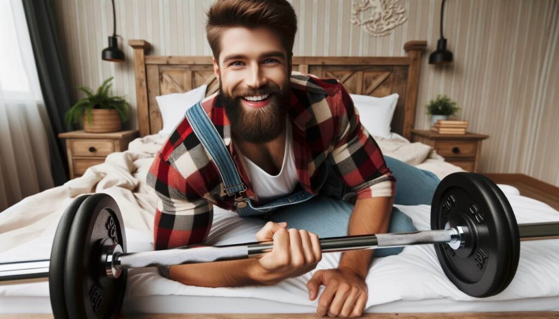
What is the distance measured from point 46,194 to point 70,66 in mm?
2104

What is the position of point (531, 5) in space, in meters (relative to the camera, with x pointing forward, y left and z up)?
(2.72, -2.25, 1.37)

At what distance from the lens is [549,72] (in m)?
2.82

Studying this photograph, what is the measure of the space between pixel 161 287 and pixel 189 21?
8.48 ft

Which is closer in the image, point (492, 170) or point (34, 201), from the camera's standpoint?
point (34, 201)

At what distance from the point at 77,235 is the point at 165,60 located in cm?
249

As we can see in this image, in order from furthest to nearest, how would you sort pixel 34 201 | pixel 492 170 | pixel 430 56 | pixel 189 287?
pixel 492 170 > pixel 430 56 > pixel 34 201 > pixel 189 287

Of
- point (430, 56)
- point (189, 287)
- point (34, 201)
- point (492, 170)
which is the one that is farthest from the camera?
point (492, 170)

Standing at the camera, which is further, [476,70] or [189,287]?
[476,70]

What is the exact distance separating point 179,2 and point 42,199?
7.09 ft

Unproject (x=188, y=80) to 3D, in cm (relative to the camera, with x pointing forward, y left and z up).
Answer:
(270, 80, 69)

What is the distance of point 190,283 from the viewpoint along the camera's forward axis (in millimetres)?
695

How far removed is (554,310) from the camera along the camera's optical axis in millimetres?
683

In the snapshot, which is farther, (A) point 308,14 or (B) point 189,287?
(A) point 308,14

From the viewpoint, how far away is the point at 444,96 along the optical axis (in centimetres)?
272

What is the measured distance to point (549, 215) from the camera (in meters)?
0.93

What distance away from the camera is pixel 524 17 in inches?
108

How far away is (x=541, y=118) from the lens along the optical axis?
2.91 meters

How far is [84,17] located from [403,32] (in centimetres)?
281

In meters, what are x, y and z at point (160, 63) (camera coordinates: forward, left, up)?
(2.66, 1.03, 0.84)

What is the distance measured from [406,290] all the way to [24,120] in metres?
2.71

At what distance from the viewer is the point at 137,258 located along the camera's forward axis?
556mm

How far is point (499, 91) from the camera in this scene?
2891mm
